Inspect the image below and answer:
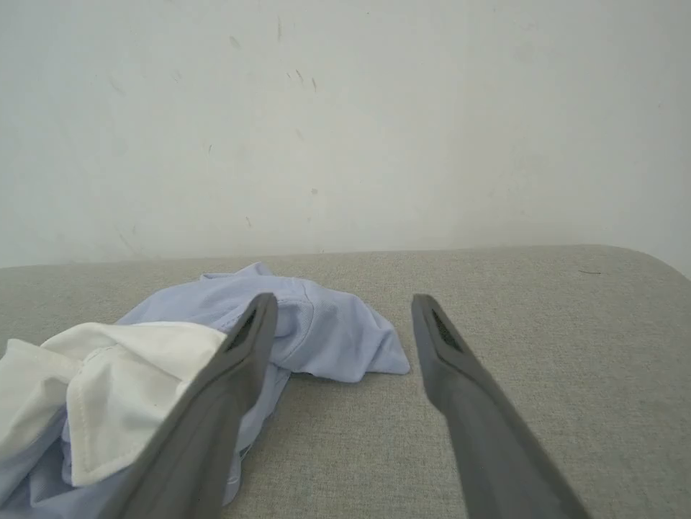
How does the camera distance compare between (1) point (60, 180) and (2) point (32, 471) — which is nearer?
(2) point (32, 471)

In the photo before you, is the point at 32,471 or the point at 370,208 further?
the point at 370,208

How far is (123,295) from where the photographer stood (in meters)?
0.413

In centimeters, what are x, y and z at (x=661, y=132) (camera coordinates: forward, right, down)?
(45.5, 41.8, -16.8)

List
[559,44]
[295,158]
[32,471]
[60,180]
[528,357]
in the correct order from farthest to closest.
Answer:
1. [60,180]
2. [295,158]
3. [559,44]
4. [528,357]
5. [32,471]

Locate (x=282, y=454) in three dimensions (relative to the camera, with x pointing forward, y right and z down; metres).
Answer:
(0.224, -0.040, 0.123)

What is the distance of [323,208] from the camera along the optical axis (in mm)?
580

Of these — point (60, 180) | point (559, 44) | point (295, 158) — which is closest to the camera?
point (559, 44)

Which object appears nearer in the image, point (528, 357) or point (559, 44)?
point (528, 357)

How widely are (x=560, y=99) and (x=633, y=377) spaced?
0.358 metres

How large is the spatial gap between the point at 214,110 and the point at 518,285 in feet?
1.534

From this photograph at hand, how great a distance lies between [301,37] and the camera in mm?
449

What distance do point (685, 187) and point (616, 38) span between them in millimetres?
241

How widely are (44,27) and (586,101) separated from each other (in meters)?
0.750

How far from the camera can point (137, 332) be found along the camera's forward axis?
0.204 m

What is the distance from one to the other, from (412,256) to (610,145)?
0.316 meters

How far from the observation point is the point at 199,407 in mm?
69

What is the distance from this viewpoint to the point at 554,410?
0.769 ft

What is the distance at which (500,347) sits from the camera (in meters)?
0.286

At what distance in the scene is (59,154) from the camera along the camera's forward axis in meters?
0.591

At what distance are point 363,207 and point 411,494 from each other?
42.8 centimetres

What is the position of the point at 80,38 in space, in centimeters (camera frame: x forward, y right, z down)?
(48.3, -37.5, -31.2)

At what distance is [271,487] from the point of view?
0.208 m
